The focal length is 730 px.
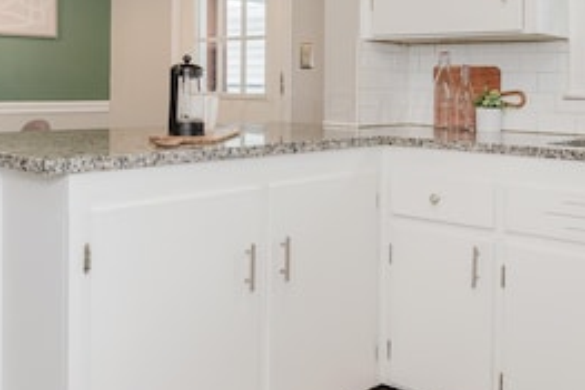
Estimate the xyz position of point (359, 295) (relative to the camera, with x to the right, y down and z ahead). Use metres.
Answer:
(0.23, 0.33, 2.53)

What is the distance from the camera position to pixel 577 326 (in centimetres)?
214

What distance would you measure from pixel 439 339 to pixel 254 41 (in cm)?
213

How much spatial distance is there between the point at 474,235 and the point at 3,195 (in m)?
1.39

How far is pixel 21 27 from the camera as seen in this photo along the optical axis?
4.44 metres

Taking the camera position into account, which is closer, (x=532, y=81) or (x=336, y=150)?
(x=336, y=150)

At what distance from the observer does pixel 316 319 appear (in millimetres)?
2370

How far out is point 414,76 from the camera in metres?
3.17

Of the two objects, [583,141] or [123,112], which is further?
[123,112]

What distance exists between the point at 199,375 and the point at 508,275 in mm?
975

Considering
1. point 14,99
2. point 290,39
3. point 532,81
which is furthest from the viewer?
point 14,99

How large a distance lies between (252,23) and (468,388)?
2.36m

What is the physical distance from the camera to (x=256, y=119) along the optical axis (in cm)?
404

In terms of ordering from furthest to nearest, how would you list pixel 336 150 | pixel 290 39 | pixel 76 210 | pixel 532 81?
pixel 290 39, pixel 532 81, pixel 336 150, pixel 76 210

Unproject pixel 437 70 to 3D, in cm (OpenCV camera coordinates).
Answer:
(62, -53, 303)

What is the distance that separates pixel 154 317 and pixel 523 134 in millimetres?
1630

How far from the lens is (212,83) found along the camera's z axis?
14.0 ft

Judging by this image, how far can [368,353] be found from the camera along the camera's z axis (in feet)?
8.57

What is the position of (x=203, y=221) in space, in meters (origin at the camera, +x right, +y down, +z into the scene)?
(-0.23, 0.06, 1.96)

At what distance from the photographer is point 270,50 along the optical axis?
154 inches

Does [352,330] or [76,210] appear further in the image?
[352,330]

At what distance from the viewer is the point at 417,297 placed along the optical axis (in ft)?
8.31

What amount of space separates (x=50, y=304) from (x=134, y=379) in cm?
29
